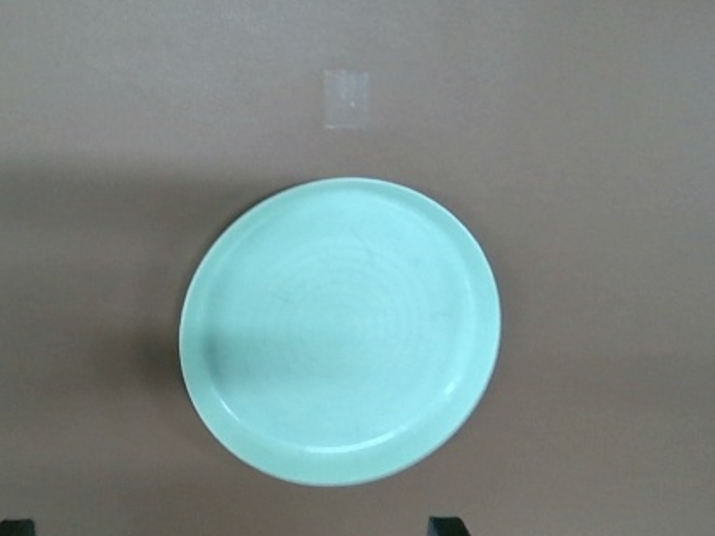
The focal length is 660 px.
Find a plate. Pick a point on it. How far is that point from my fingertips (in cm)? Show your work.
Where the fingertips would meet: pixel (231, 532), depth ≈ 16.4 cm
Plate: pixel (342, 313), depth ≈ 38.5 cm
Forward = object depth - fingertip depth = 38.5 - 16.4 = 22.1 cm
Right of the fingertips ≈ 5.0 cm
Down from the fingertips ≈ -4.4 cm
Straight-line distance = √(forward² + right² + down²) = √(22.1² + 5.0² + (-4.4)²) = 23.1 cm
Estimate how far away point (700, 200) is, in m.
0.394
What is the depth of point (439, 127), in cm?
36.3
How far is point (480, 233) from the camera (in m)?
0.384
